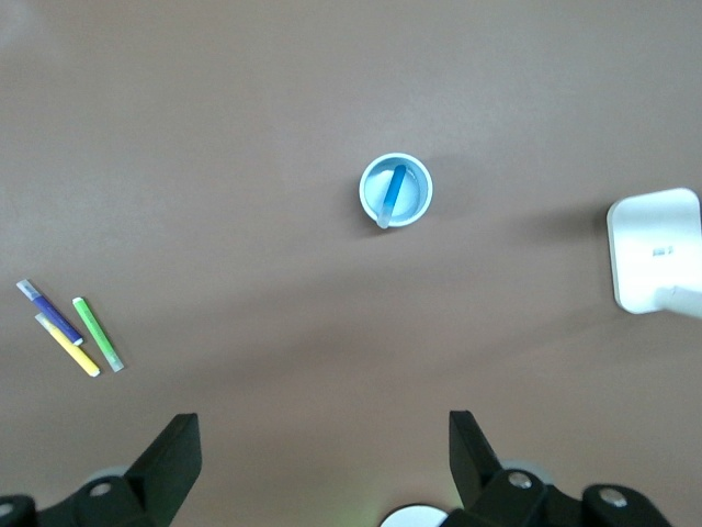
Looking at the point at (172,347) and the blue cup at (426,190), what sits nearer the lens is the blue cup at (426,190).
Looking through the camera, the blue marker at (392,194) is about 22.5 in away.
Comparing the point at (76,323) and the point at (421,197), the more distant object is the point at (76,323).
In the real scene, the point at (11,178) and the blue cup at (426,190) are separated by 24.7 in, point to point.
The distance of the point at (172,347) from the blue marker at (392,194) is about 16.6 in.
